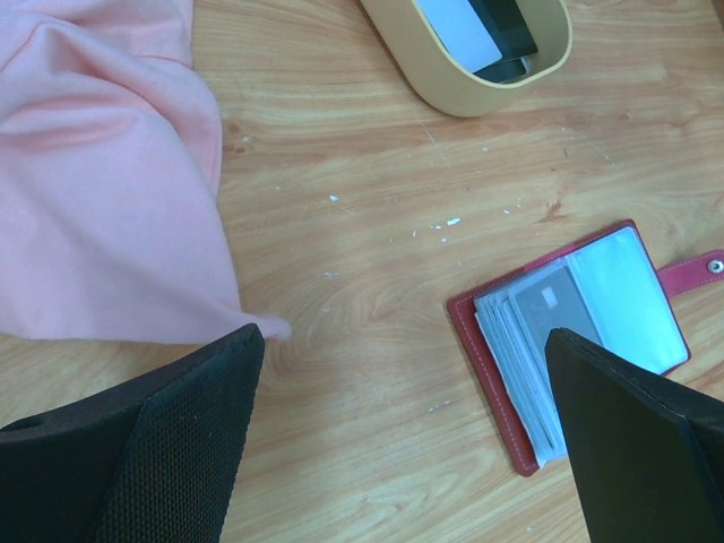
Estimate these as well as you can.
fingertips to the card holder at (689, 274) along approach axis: 14.0 cm
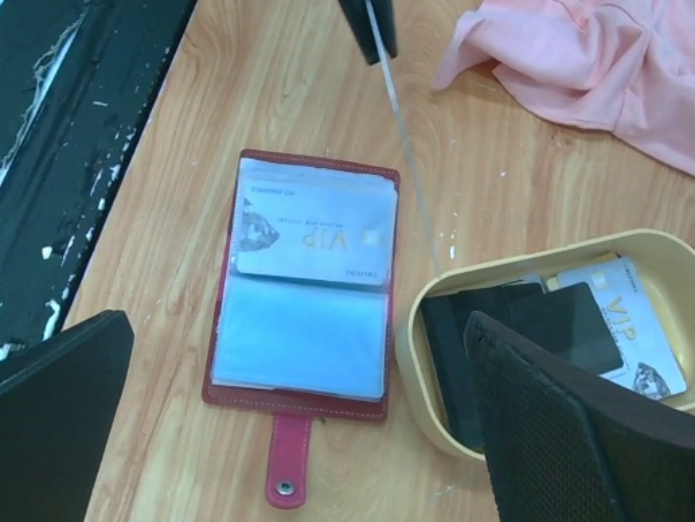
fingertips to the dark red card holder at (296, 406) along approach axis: 6.0 cm
